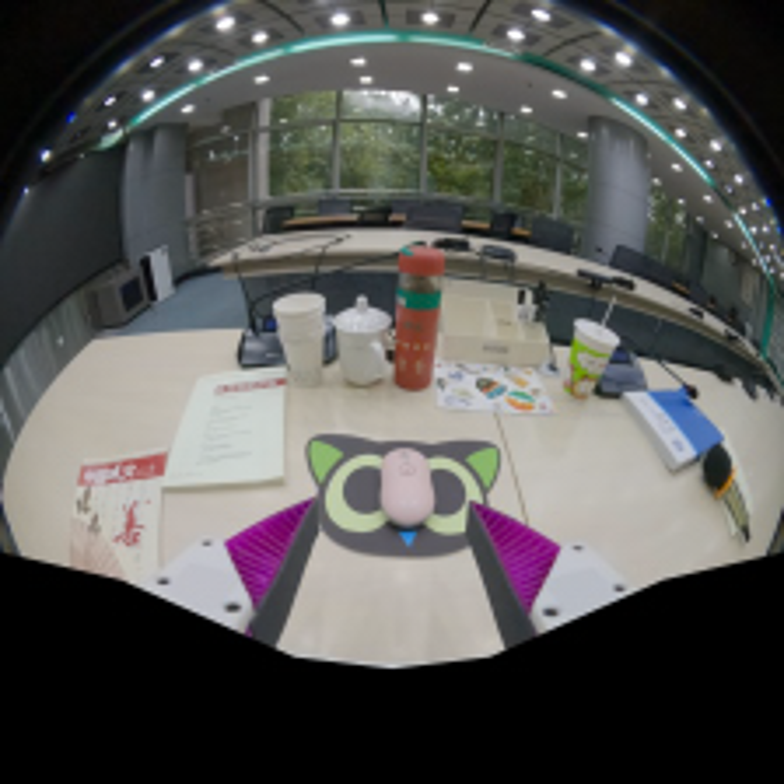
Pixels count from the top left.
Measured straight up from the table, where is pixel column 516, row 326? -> It's 6.7 centimetres up.
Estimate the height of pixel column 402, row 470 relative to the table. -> It's 3.1 centimetres up.
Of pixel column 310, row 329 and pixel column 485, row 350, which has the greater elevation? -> Pixel column 310, row 329 is higher.
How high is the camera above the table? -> The camera is at 29.9 centimetres.
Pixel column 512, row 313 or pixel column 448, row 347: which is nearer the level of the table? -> Pixel column 448, row 347 is lower.
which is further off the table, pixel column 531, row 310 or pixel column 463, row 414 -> It's pixel column 531, row 310.
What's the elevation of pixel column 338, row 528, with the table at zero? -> It's 0.0 centimetres up.
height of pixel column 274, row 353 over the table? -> It's 2.1 centimetres up.
